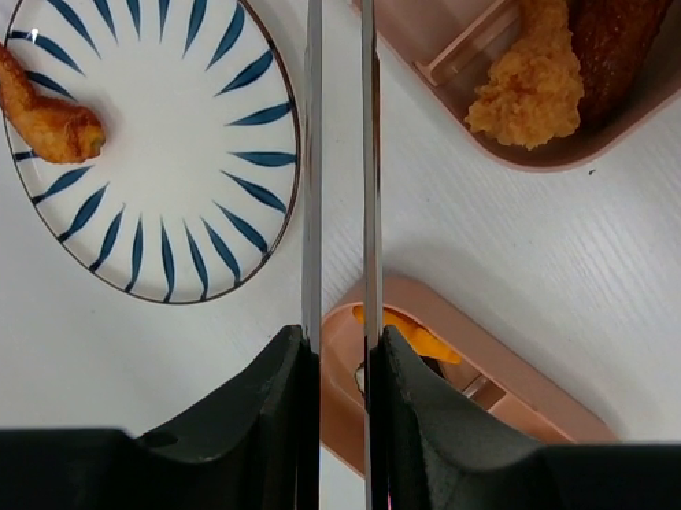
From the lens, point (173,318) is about 0.363 m away.
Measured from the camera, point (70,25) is 0.306 m away.
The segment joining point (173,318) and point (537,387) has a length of 0.235 m.
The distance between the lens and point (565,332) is 0.276 m.
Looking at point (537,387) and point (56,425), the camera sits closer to point (537,387).
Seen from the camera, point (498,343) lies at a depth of 0.285 m.
